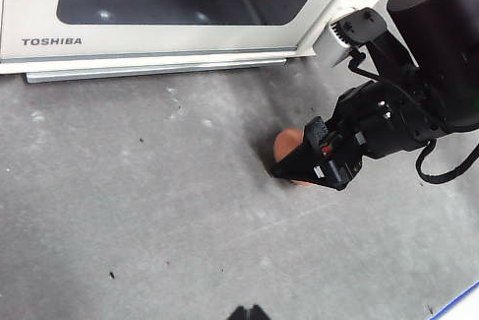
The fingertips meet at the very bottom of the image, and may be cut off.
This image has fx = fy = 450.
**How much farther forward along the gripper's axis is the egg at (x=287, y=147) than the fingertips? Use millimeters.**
319mm along the approach axis.

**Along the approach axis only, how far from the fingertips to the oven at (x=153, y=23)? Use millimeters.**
Still 268mm.

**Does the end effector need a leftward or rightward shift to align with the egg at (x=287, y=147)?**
Looks like right.

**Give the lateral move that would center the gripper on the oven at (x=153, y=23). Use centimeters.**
It comes to 7cm to the left.

